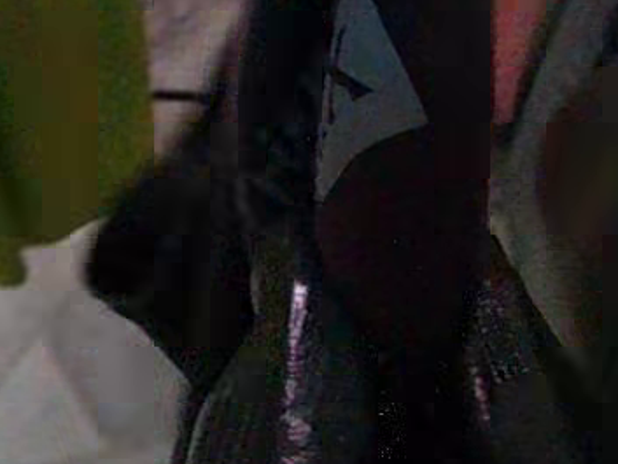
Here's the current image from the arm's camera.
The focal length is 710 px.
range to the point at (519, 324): 6.5 cm
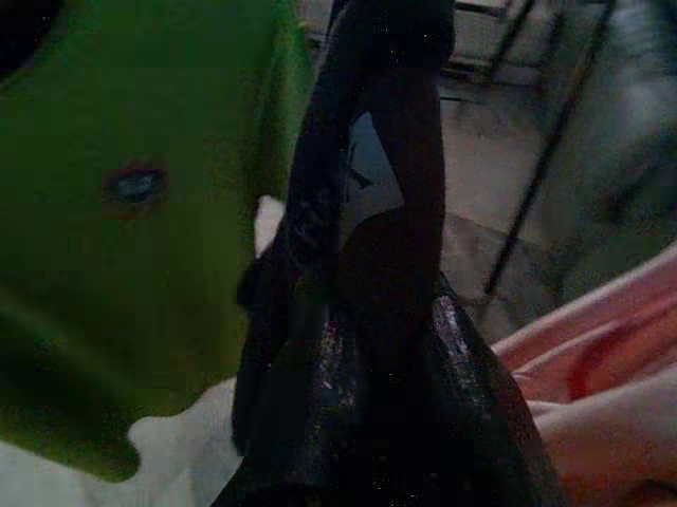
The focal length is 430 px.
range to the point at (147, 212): 25.2 cm
